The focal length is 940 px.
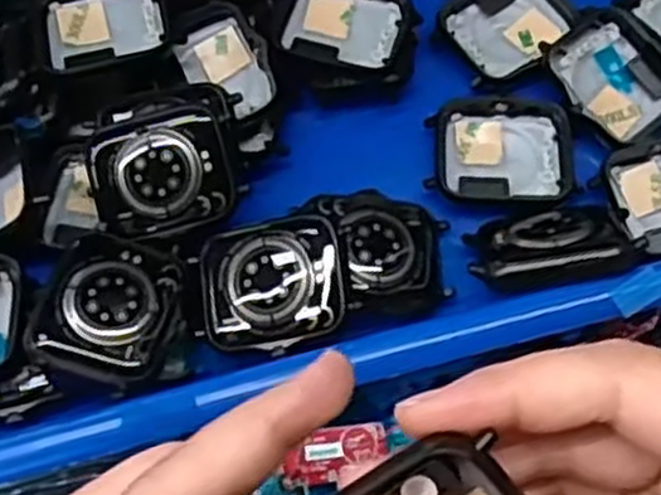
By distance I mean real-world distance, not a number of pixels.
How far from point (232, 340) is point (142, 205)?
47mm

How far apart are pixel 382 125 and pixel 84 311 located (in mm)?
113

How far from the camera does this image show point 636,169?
291 millimetres

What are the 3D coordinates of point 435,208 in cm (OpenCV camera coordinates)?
(3.2, -1.2, 28.7)

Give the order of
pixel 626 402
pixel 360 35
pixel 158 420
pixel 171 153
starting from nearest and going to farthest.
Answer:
pixel 626 402 → pixel 158 420 → pixel 171 153 → pixel 360 35

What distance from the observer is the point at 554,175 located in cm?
29.1

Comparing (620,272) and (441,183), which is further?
(441,183)

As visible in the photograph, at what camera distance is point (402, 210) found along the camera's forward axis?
0.280 meters

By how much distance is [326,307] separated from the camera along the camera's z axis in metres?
0.256

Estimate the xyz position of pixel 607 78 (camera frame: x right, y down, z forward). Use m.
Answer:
(0.093, -0.056, 0.306)

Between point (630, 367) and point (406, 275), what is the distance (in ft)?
0.327

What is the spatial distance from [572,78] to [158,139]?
13.5 cm

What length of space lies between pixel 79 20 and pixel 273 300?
11.7 centimetres

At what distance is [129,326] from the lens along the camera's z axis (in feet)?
0.828

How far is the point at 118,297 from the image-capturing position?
255 millimetres

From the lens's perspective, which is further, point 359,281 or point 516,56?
point 516,56

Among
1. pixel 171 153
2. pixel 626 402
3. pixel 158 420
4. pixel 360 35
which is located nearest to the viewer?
pixel 626 402

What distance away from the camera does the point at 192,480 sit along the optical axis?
0.188 meters

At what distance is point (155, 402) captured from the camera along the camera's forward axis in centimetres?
24.1

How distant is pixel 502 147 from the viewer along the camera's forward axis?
0.300 meters

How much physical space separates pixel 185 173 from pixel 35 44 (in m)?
0.070

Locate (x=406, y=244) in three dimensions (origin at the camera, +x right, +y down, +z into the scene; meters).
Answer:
(0.022, -0.001, 0.273)

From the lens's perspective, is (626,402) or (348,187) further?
(348,187)
